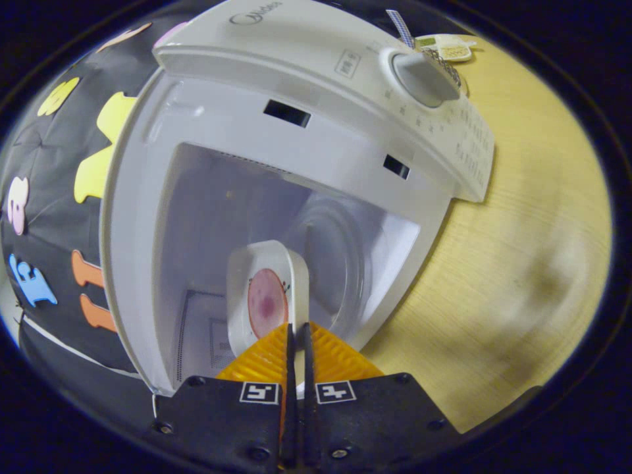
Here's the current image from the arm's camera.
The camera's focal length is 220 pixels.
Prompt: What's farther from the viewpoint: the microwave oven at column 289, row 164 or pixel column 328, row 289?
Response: pixel column 328, row 289

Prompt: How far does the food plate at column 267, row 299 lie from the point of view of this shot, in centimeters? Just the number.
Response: 17.5

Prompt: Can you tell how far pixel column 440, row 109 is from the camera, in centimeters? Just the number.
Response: 9.3

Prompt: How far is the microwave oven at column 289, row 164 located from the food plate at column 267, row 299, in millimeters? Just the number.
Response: 129

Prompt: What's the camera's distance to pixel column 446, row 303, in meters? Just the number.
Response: 0.165

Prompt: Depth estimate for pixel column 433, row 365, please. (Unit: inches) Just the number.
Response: 5.7

